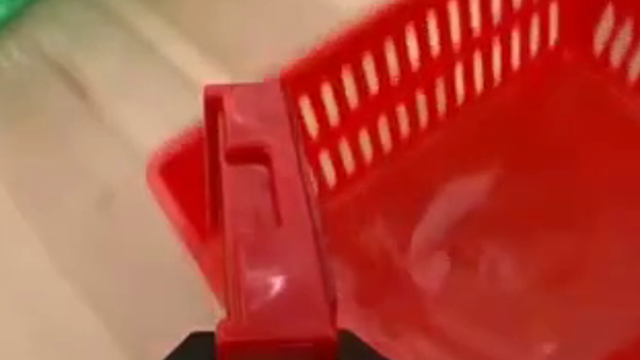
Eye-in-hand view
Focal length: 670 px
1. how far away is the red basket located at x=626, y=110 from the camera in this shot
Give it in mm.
223 mm
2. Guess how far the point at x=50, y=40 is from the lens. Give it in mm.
284 mm
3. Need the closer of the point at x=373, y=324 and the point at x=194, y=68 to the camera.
The point at x=373, y=324
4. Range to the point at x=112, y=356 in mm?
209 mm
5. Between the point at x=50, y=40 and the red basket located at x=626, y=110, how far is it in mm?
222 mm
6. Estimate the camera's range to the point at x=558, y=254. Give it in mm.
206 mm
